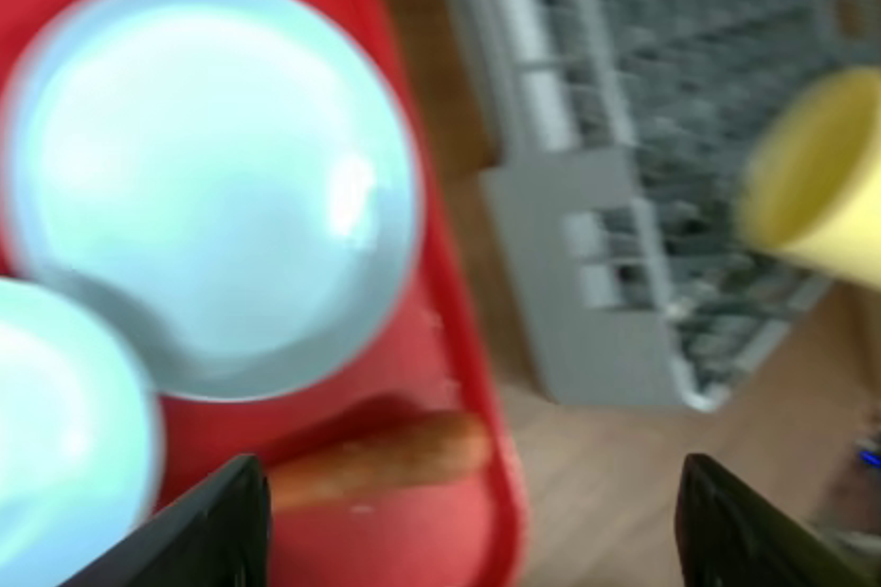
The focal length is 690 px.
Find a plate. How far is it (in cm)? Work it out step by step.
Pixel: (208, 204)
Opposite edges: (42, 34), (383, 320)
Apparent size = sqrt((383 - 42)**2 + (320 - 34)**2) = 445 px
Physical size ~ 18.5 cm
Distance from the camera = focal length * physical size / apparent size = 690 * 18.5 / 445 = 28.7 cm
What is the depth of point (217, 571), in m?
0.077
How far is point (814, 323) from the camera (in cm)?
75.2
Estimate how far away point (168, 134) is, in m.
0.295
